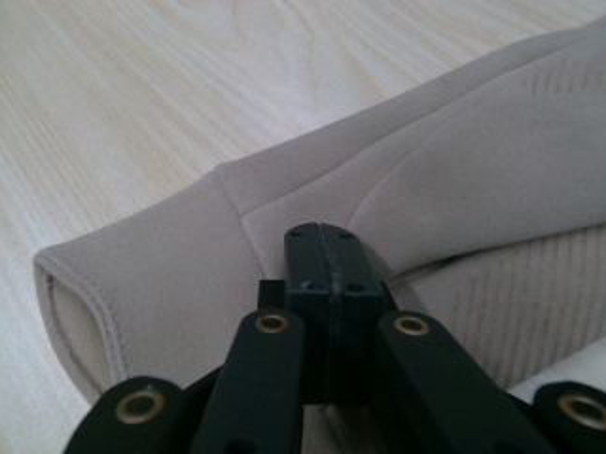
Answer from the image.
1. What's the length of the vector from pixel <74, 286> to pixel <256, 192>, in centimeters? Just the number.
5.1
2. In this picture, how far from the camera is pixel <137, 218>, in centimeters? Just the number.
11.5
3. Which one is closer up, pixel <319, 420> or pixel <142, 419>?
pixel <142, 419>
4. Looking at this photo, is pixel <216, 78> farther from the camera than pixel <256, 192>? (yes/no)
yes
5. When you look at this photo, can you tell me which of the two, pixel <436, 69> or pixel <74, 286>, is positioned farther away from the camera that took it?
pixel <436, 69>
